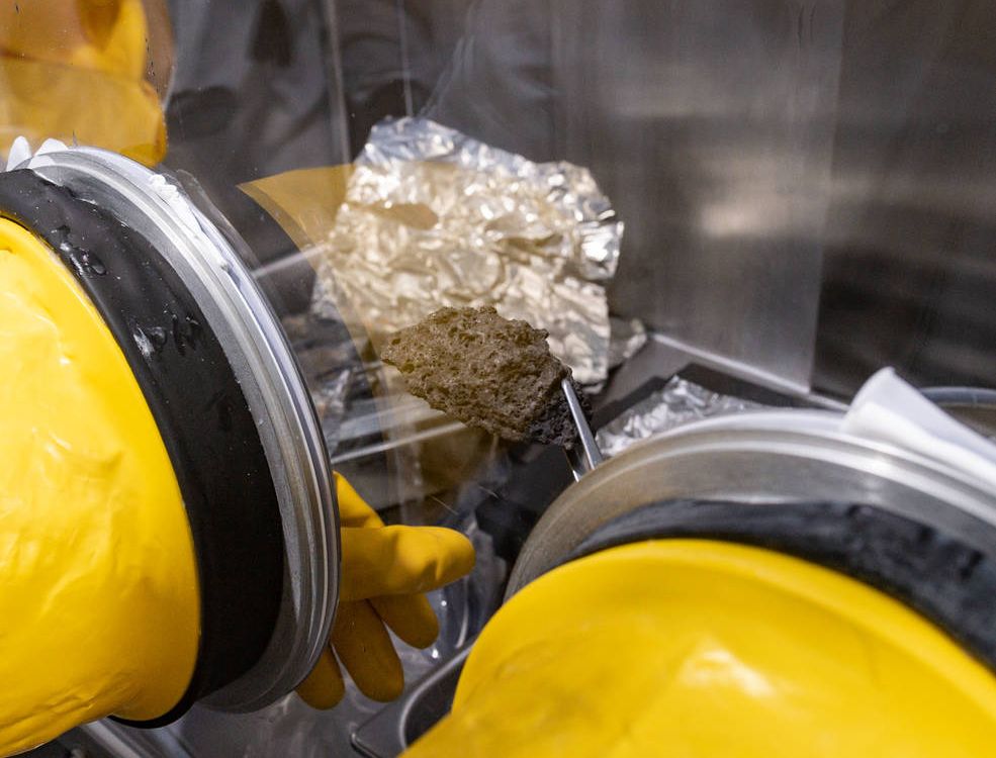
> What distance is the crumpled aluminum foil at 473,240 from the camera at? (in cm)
94.9 cm.
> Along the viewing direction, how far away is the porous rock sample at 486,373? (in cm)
59.0 cm.
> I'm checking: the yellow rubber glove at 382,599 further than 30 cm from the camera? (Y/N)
Y.
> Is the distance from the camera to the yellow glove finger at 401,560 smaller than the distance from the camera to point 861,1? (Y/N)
Y.
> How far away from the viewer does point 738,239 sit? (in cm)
90.4 cm.
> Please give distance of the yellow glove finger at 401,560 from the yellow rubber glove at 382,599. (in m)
0.042 m.
